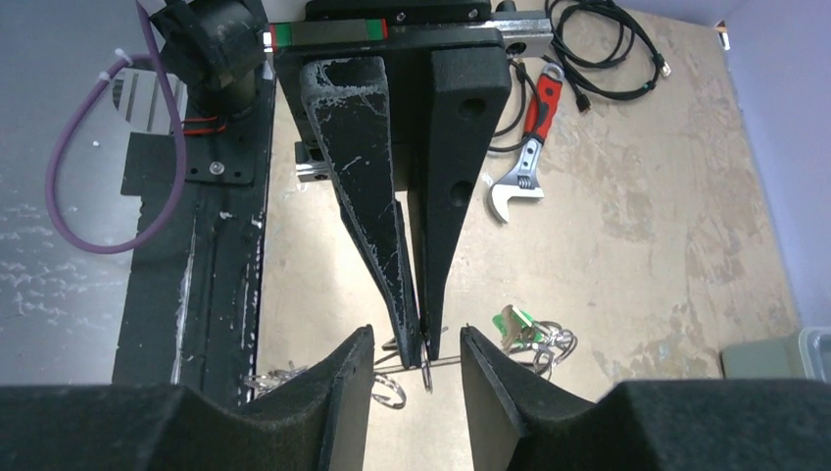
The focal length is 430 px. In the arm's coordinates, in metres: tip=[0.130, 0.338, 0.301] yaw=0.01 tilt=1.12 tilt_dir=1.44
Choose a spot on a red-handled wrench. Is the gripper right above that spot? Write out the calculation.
Red-handled wrench: at (517, 185)
Spot straight below the gripper: (407, 320)
Error right in the image ~ 0.197 m
Error up in the image ~ 0.187 m
Image right, in the arm's axes = (cos(yaw), sin(yaw)) = (cos(0.01), sin(0.01)) = (1.000, 0.010)
Image up, in the arm's axes = (-sin(yaw), cos(yaw)) = (-0.010, 1.000)
Move = error right * image right + error up * image up = 0.197 * (1.000, 0.010) + 0.187 * (-0.010, 1.000) = (0.195, 0.189) m
Target = tip + move = (0.130, 0.338) + (0.195, 0.189) = (0.325, 0.527) m
Distance to move = sqrt(0.195**2 + 0.189**2) = 0.272 m
Lined up (within 0.02 m)? 0.272 >= 0.02, so no
